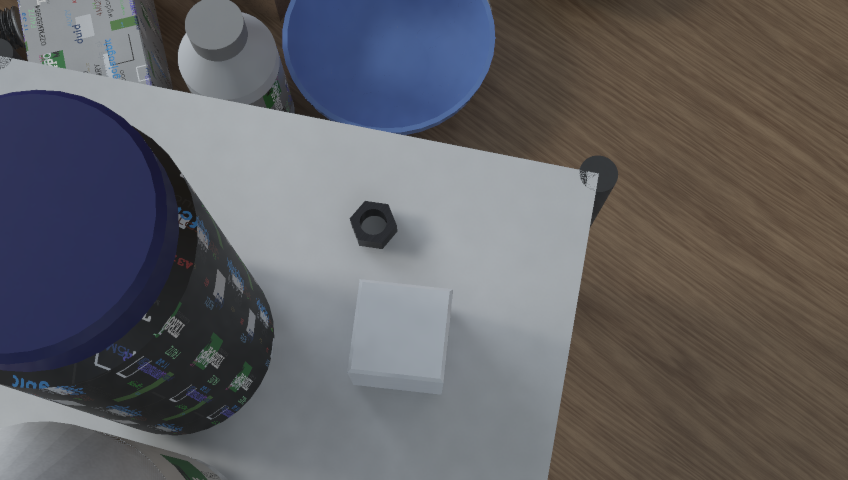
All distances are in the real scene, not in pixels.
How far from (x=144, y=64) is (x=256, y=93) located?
6.5 centimetres

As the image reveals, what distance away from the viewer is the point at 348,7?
1.964 feet

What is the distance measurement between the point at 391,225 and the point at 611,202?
0.809 ft

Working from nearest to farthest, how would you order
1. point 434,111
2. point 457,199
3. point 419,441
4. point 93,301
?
point 93,301, point 419,441, point 457,199, point 434,111

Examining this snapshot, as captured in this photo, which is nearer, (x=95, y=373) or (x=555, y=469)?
(x=95, y=373)

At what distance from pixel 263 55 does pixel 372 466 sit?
25.2cm

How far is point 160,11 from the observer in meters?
0.610

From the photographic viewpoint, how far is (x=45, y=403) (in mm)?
352

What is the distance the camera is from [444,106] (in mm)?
575

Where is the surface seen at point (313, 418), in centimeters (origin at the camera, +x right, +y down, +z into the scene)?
(-4.1, 6.6, 35.1)

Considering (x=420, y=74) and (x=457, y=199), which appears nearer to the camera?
(x=457, y=199)

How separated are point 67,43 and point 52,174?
1.119 ft

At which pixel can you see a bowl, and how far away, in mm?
[388,59], 597 mm

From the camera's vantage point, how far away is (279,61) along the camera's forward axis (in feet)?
1.730

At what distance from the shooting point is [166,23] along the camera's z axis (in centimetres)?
60.8

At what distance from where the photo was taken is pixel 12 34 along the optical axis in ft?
1.879

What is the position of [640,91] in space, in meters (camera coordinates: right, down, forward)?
(0.137, -0.094, 0.596)

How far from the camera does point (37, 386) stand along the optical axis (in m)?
0.221

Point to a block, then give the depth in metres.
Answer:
[400, 336], 0.326 metres
